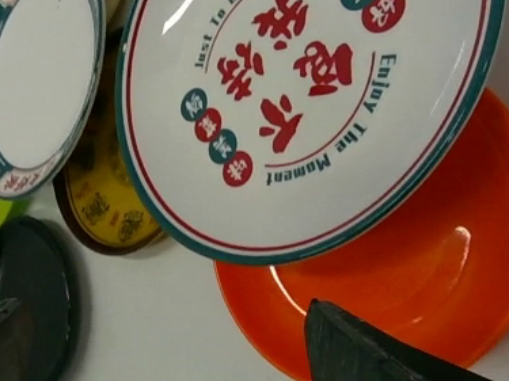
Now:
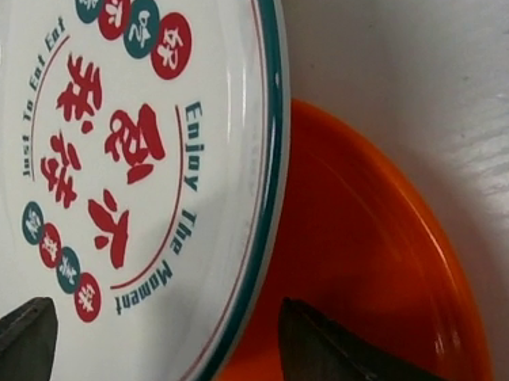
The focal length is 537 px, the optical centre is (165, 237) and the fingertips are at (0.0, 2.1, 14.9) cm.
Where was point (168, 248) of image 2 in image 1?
[332, 146]
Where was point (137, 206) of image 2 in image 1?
[312, 113]
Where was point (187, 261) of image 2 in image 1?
[348, 158]
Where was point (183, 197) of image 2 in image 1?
[358, 115]
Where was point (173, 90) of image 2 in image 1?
[374, 40]
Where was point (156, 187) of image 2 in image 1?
[335, 103]
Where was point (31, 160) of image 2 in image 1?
[208, 56]
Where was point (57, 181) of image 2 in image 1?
[233, 78]
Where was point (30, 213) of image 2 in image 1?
[193, 96]
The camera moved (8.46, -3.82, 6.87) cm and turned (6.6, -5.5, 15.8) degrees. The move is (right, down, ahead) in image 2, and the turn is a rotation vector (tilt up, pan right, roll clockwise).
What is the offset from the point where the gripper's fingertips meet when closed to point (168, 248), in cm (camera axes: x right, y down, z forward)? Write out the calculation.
Same point in image 1: (332, 146)
Lens distortion: small
With the camera's turn undone = (332, 146) rotated by (-6.6, 5.5, -15.8) degrees = (363, 156)
Shift in x = 363 − 168 = 195 px
Pixels from centre = 363 − 165 = 198 px
Depth = (focal length × move right − pixels from centre × move ahead) ÷ shift = (537 × 8.46 − 198 × 6.87) ÷ 195 = (4543.02 − 1360.26) ÷ 195 = 3182.76 ÷ 195 = 16.3 cm
Right of the camera = (x − centre x) × depth ÷ focal length = (168 − 165) × 16.3 ÷ 537 = 0.1 cm
Down from the camera = (y − centre y) × depth ÷ focal length = (248 − 237) × 16.3 ÷ 537 = 0.3 cm
From the fingertips = (right, down, depth) − fingertips = (0.1, 0.3, 16.3) − (0.0, 2.1, 14.9) = (0.1, -1.8, 1.4) cm
Would closing now pinch that exact spot? no
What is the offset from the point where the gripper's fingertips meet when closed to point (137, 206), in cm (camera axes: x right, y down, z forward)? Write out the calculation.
Same point in image 1: (312, 113)
Lens distortion: small
With the camera's turn undone = (312, 113) rotated by (-6.6, 5.5, -15.8) degrees = (333, 131)
Shift in x = 333 − 137 = 196 px
Pixels from centre = 333 − 165 = 168 px
Depth = (focal length × move right − pixels from centre × move ahead) ÷ shift = (537 × 8.46 − 168 × 6.87) ÷ 196 = (4543.02 − 1154.16) ÷ 196 = 3388.86 ÷ 196 = 17.3 cm
Right of the camera = (x − centre x) × depth ÷ focal length = (137 − 165) × 17.3 ÷ 537 = -0.9 cm
Down from the camera = (y − centre y) × depth ÷ focal length = (206 − 237) × 17.3 ÷ 537 = -1.0 cm
From the fingertips = (right, down, depth) − fingertips = (-0.9, -1.0, 17.3) − (0.0, 2.1, 14.9) = (-0.9, -3.1, 2.4) cm
Would closing now pinch that exact spot? no
